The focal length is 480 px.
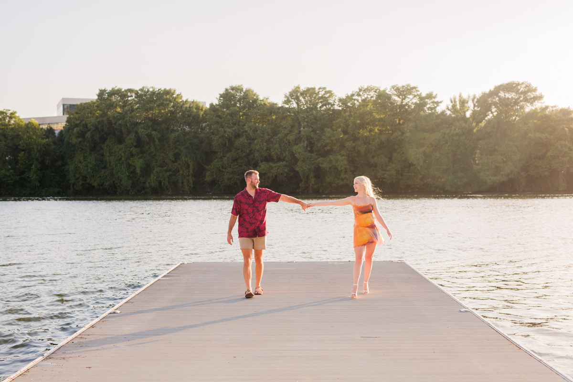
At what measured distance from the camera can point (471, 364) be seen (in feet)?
13.4

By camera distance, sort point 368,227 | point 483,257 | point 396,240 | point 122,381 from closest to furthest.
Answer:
point 122,381, point 368,227, point 483,257, point 396,240

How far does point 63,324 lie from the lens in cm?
721

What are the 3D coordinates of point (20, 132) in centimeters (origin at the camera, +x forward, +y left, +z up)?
(6488, 3555, 776)

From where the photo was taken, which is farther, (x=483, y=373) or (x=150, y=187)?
(x=150, y=187)

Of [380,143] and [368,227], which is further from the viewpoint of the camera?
[380,143]

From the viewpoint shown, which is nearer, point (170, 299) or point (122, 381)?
point (122, 381)

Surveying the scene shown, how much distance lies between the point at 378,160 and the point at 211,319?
183 ft

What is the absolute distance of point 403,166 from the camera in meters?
59.4

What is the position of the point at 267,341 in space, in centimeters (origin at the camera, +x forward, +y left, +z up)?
(475, 19, -148)

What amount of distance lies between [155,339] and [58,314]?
3697 mm

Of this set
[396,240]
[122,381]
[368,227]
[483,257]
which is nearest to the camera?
[122,381]

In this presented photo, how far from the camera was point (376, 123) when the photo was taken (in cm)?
6066

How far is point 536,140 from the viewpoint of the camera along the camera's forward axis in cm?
5350

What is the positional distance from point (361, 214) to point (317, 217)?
20.6 meters

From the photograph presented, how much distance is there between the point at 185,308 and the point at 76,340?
5.20 ft

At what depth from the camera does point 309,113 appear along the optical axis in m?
60.8

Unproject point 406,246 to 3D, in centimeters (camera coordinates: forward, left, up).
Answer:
(1580, -391, -181)

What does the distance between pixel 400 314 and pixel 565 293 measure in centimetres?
497

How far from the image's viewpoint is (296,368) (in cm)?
404

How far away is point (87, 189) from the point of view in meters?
64.6

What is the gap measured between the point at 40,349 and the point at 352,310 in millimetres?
3947

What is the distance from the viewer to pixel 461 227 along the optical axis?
21.5 m
